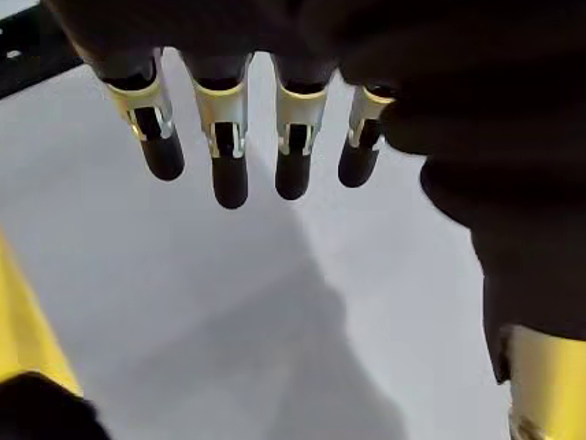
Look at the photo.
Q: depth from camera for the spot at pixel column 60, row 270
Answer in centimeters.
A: 59.1
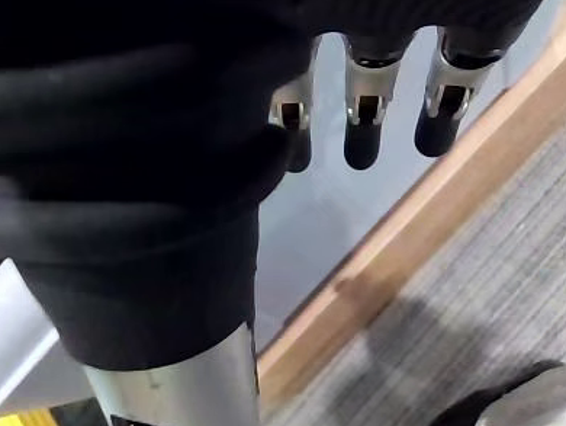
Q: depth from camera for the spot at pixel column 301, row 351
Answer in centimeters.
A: 46.6
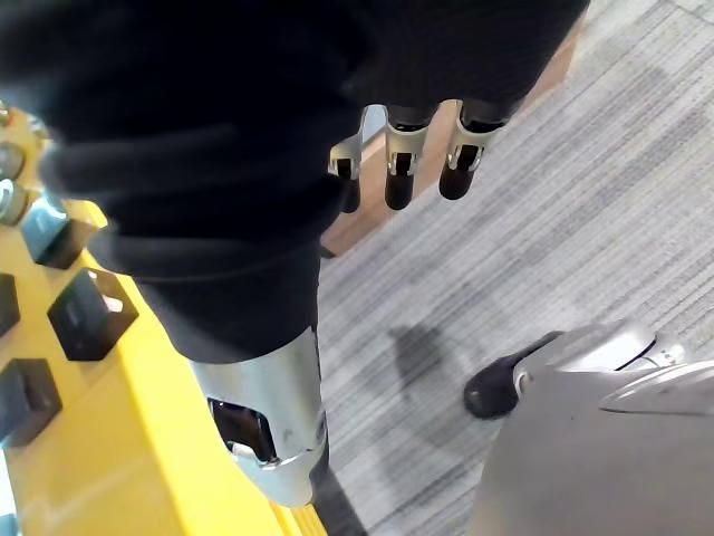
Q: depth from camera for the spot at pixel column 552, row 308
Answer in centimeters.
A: 52.8
